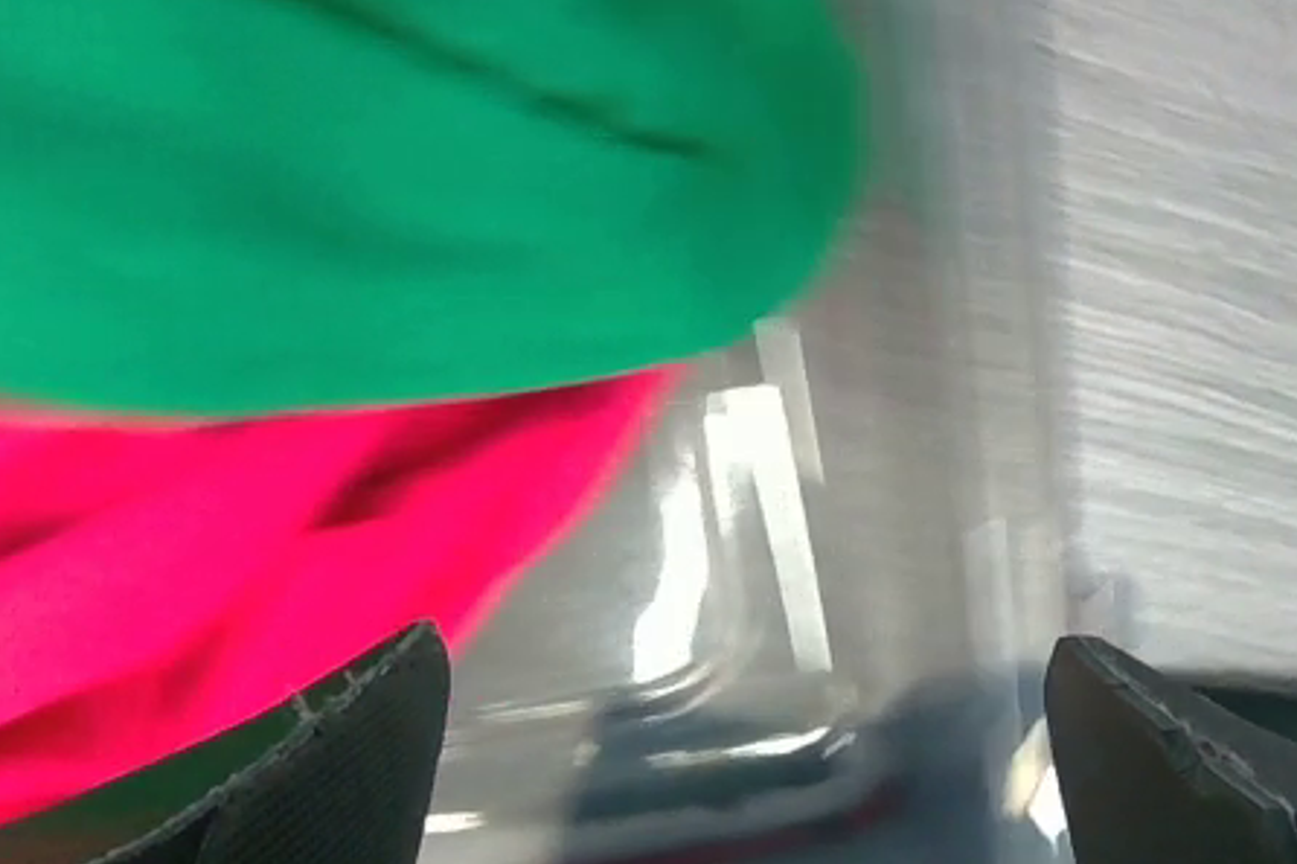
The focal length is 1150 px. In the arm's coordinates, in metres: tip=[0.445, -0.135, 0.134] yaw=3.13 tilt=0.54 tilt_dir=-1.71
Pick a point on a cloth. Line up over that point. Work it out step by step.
Cloth: at (251, 109)
Where the gripper would land: (720, 421)
Gap right in the image ≈ -0.082 m
Gap up in the image ≈ 0.068 m
Image right, in the arm's axes = (cos(yaw), sin(yaw)) = (cos(3.13), sin(3.13)) = (-1.000, 0.012)
Image up, in the arm's axes = (-sin(yaw), cos(yaw)) = (-0.012, -1.000)
Move = gap right × image right + gap up × image up = -0.082 × (-1.000, 0.012) + 0.068 × (-0.012, -1.000) = (0.081, -0.069) m
Target = tip + move = (0.445, -0.135) + (0.081, -0.069) = (0.526, -0.204) m
Distance to move = √(0.081² + (-0.069)²) = 0.106 m
Lined up before moving (within 0.02 m)? 0.106 ≥ 0.02, so no
